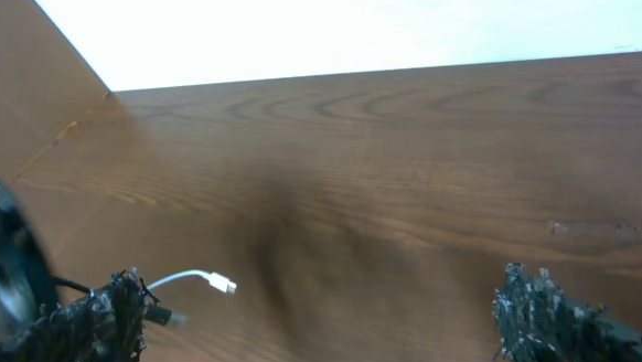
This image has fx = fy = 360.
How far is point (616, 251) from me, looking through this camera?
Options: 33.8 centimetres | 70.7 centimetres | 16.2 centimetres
33.8 centimetres
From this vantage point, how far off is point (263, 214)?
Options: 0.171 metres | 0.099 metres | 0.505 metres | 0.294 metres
0.505 metres
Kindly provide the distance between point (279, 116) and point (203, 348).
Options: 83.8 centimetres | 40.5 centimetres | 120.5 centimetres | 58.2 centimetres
40.5 centimetres
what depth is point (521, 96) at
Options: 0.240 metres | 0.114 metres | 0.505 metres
0.505 metres
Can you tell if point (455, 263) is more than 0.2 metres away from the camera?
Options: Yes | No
Yes
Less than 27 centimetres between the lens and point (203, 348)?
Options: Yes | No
No
